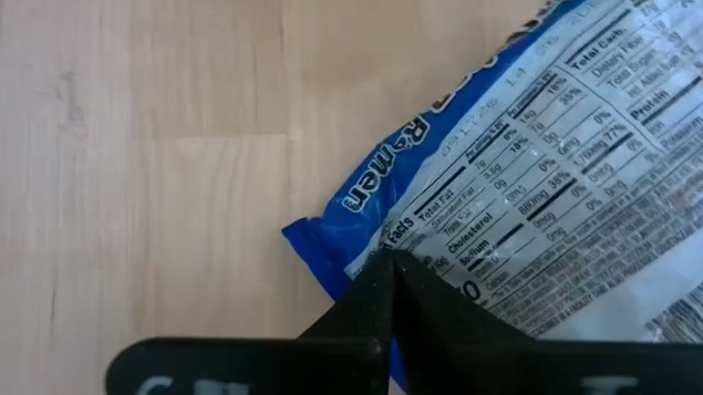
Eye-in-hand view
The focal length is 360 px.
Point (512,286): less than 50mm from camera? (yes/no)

No.

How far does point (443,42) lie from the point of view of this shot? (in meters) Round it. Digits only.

0.11

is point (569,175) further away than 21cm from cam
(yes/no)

No.

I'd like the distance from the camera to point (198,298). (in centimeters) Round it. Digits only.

10

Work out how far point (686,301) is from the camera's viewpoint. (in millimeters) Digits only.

90

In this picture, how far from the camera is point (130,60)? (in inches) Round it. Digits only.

4

